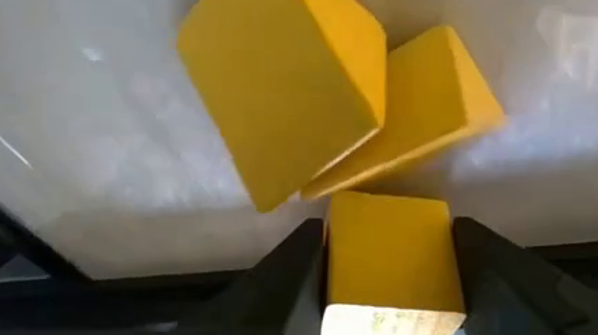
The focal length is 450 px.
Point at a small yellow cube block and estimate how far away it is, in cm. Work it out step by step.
Pixel: (394, 316)
Edge pixels: (329, 275), (458, 283)
Size in pixels = sqrt((458 - 329)^2 + (283 - 275)^2) = 129 px
Actual size: about 2.7 cm
Depth = focal length * actual size / size in pixels = 450 * 2.7 / 129 = 9.4 cm
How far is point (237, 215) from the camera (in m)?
0.14
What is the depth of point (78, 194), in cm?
13.5
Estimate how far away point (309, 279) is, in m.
0.07
